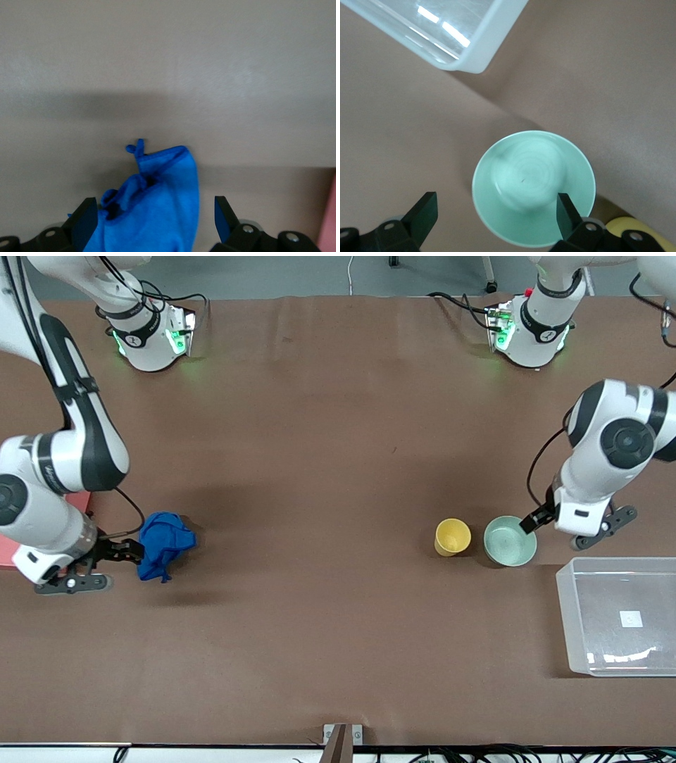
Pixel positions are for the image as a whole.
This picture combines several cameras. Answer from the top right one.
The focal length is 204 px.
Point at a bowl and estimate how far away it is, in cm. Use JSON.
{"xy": [531, 183], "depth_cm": 24.3}
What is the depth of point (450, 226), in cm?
25.6
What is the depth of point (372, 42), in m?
0.233
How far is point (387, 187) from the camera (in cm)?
25.4
